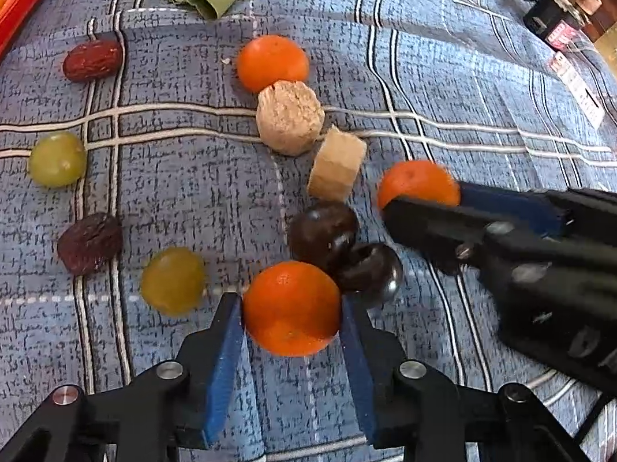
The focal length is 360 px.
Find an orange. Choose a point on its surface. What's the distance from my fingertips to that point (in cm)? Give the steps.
Where the fingertips would meet: pixel (289, 303), depth: about 13.1 cm
Orange: pixel (293, 299), depth: about 10.9 cm
Forward = object depth - fingertip depth = 10.9 - 13.1 = -2.2 cm
Right of the fingertips: about 0.1 cm
Down from the fingertips: about -0.7 cm
Straight-line distance = sqrt(forward^2 + right^2 + down^2) = sqrt((-2.2)^2 + 0.1^2 + (-0.7)^2) = 2.3 cm
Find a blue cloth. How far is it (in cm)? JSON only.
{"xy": [424, 64], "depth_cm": 20.1}
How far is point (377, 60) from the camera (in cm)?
19.1
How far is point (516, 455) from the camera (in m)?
0.046
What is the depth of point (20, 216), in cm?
12.0
